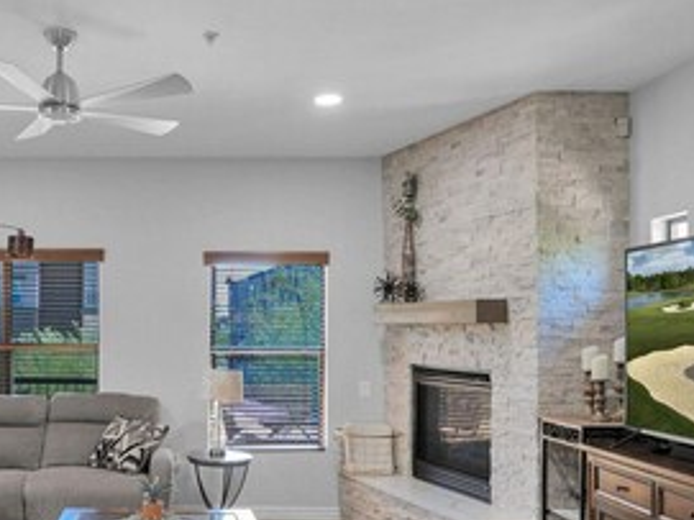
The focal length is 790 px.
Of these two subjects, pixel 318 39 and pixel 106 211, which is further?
pixel 106 211

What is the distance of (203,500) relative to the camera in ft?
19.4

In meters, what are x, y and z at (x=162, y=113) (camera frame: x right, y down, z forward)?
(-1.18, -0.93, 4.97)

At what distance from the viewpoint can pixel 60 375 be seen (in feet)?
19.8

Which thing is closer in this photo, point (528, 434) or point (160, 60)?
point (160, 60)

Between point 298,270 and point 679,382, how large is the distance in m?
3.24

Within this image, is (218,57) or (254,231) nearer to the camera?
(218,57)

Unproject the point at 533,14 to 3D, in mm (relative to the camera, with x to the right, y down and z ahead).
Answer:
(750, -1044, 3772)

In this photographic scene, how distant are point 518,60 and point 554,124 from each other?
0.71 metres

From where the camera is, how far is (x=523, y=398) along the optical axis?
16.5 feet

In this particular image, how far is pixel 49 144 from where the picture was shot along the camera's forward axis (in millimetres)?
5601

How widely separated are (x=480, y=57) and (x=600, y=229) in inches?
52.5

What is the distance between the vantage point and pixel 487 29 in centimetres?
392

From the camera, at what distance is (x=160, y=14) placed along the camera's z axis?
134 inches

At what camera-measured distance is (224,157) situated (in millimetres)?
6294

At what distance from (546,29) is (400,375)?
9.99 ft

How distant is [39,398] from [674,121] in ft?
14.3

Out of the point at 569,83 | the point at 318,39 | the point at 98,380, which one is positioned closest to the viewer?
the point at 318,39

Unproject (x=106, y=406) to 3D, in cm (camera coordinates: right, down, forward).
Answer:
(-180, 110, 564)

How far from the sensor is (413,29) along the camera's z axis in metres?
3.85

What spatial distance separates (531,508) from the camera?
4936 mm

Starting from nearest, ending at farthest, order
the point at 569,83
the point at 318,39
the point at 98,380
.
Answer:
the point at 318,39 → the point at 569,83 → the point at 98,380

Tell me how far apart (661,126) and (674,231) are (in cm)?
57
